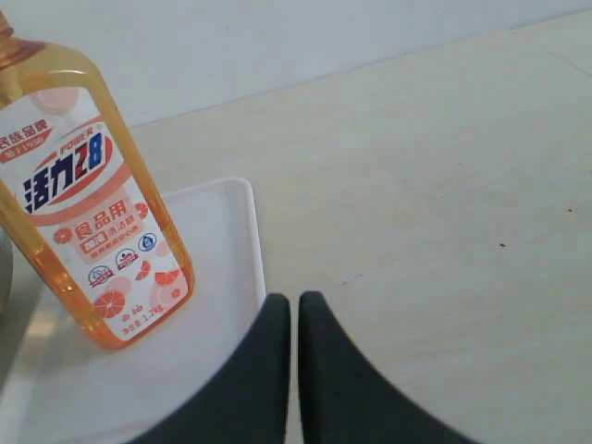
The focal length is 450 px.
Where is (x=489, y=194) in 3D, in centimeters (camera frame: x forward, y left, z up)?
(39.8, -17.0, 0.6)

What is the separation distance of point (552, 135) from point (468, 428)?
31.3cm

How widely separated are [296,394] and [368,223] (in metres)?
0.305

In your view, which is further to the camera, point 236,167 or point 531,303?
point 236,167

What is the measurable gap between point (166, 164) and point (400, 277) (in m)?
0.344

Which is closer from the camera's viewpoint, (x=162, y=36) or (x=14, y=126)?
(x=14, y=126)

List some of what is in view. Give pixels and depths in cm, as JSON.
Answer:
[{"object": "orange soap bottle", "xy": [89, 203], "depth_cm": 28.9}, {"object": "white tray", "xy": [217, 241], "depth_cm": 42.6}]

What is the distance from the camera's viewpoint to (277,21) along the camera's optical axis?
2.021ft

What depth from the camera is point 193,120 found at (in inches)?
25.88

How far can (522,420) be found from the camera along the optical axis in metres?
0.249

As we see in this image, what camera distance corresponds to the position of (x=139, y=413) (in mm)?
302

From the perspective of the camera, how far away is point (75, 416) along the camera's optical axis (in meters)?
0.310

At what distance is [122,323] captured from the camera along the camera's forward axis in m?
0.338

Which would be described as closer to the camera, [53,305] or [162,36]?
[53,305]

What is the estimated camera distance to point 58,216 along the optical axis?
0.281 metres

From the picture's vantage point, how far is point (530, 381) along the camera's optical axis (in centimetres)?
26.4

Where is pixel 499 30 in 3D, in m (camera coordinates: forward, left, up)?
(0.671, -0.299, 0.251)

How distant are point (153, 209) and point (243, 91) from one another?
384mm
